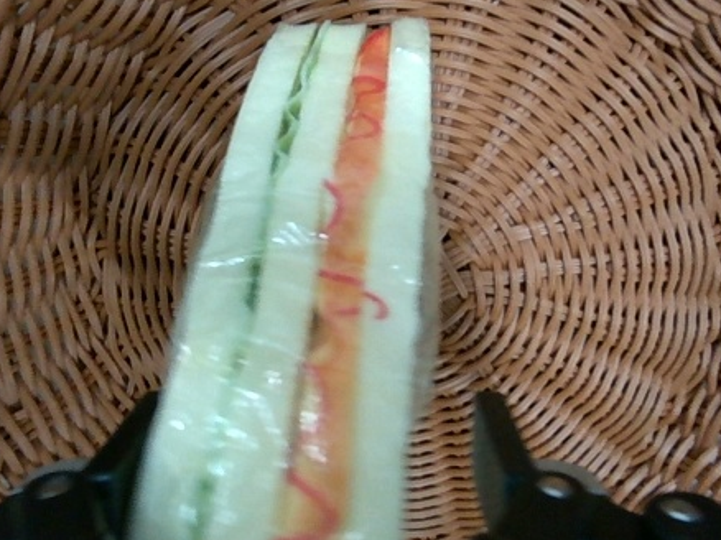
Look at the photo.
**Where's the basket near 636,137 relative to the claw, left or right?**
right

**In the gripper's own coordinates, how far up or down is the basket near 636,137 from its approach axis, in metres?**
up by 0.068 m

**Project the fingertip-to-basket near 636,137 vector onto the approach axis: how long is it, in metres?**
0.051 m

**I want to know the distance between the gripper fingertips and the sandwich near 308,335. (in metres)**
0.043 m

